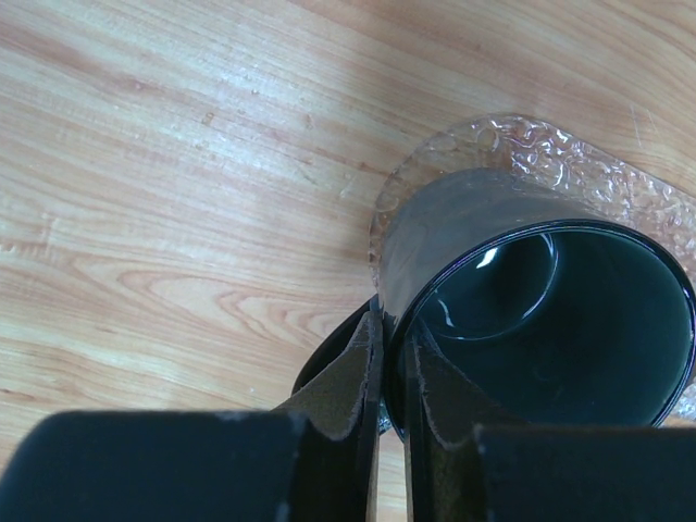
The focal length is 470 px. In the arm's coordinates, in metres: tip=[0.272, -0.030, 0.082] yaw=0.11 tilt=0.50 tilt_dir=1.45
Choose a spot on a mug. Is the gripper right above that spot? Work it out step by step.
Mug: at (538, 315)
Going straight down, the gripper lands at: (378, 253)
Error right in the picture ≈ 0.070 m
Error up in the picture ≈ -0.028 m
Picture right, in the arm's axes = (cos(yaw), sin(yaw)) = (cos(0.11), sin(0.11)) = (0.994, 0.110)
Picture up, in the arm's axes = (-sin(yaw), cos(yaw)) = (-0.110, 0.994)
Move = error right × picture right + error up × picture up = 0.070 × (0.994, 0.110) + (-0.028) × (-0.110, 0.994) = (0.073, -0.020) m
Target = tip + move = (0.272, -0.030) + (0.073, -0.020) = (0.345, -0.050) m
Length of the move = √(0.073² + (-0.020)²) = 0.076 m
Lined up (within 0.02 m)? 0.076 ≥ 0.02, so no
